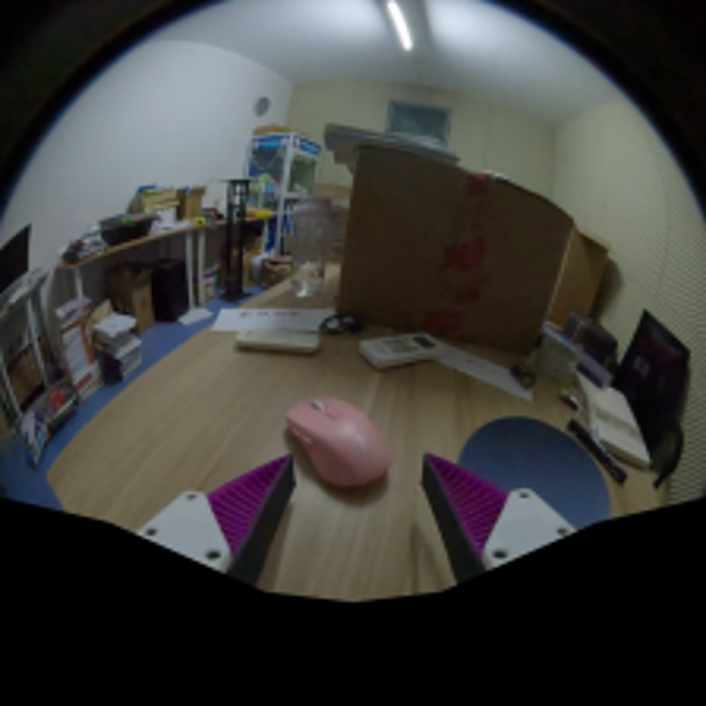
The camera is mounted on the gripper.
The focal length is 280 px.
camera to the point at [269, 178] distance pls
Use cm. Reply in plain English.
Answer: The point at [269, 178] appears at a camera distance of 268.0 cm.
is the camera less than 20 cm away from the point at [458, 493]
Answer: yes
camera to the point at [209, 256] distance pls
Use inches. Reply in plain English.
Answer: The z-distance from the camera to the point at [209, 256] is 96.6 in.
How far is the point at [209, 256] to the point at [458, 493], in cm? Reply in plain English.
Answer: In the real scene, the point at [209, 256] and the point at [458, 493] are separated by 299.7 cm, point to point.
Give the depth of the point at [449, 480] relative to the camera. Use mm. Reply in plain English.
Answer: In this image, the depth of the point at [449, 480] is roughly 118 mm.
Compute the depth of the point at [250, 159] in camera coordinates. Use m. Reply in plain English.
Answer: Measured from the camera, the point at [250, 159] is 2.632 m away.
